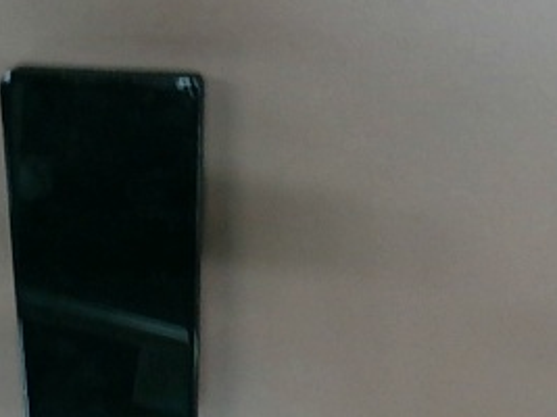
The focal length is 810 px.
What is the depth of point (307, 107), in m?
0.29
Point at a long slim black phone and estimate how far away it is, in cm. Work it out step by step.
Position in the image: (105, 142)
Endpoints: (12, 253), (198, 256)
Span in pixels = √((198 − 12)² + (256 − 253)²) = 186 px
Physical span ≈ 7.0 cm
Depth = focal length × physical span / span in pixels = 810 × 7.0 / 186 = 30.5 cm
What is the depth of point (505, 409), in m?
0.34
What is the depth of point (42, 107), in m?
0.28
